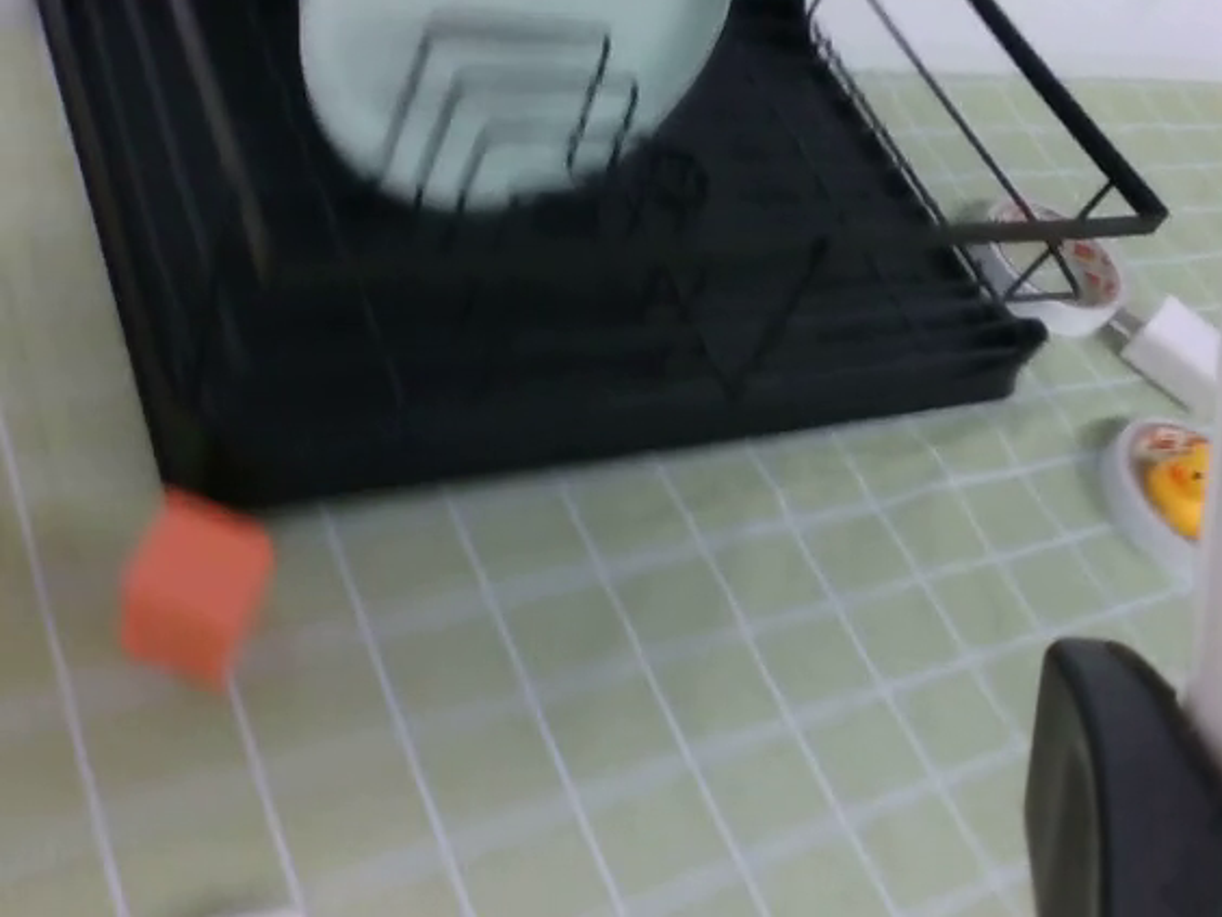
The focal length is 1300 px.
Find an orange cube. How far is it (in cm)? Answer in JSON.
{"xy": [193, 579], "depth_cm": 43.8}
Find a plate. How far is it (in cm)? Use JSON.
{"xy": [521, 7], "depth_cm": 58.1}
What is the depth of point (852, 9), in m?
0.82
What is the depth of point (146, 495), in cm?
49.9
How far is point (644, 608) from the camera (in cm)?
54.7
